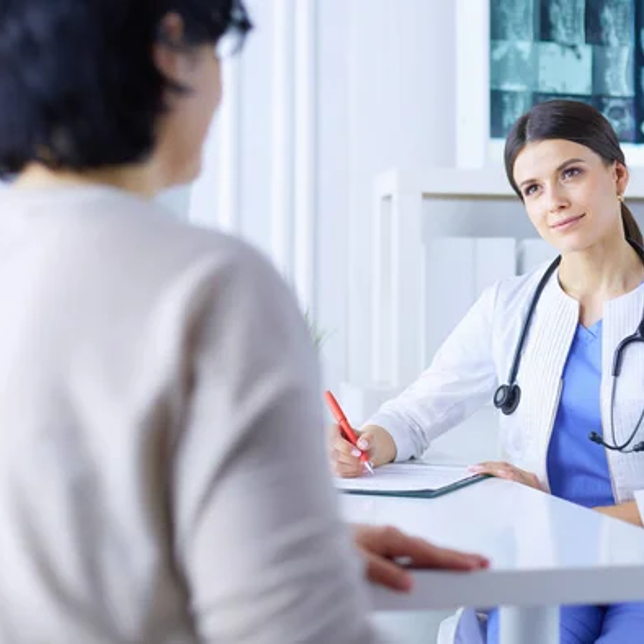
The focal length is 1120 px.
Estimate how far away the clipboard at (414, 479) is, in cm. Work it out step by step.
Opposite edges: (340, 479), (488, 479)
Actual size ≈ 18.9 cm
Size in pixels = 488 - 340 = 148 px
Depth = focal length · actual size / size in pixels = 1120 · 18.9 / 148 = 143.0 cm
